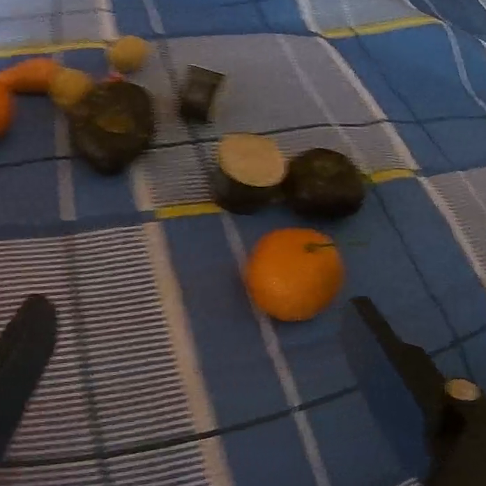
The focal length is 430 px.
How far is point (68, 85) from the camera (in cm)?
24.0
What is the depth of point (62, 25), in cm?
30.7
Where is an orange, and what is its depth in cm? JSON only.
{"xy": [295, 270], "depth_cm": 16.4}
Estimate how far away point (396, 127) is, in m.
0.27
